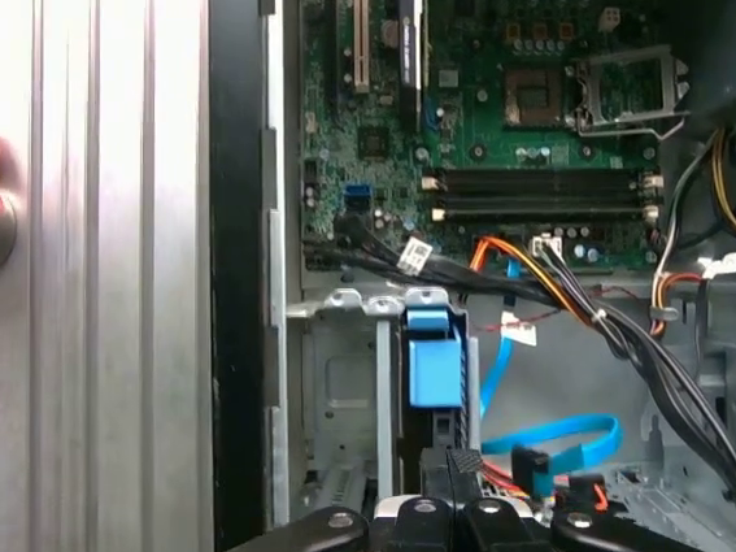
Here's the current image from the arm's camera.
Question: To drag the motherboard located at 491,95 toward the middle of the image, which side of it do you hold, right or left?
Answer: left

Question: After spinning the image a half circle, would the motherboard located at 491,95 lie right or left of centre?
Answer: left

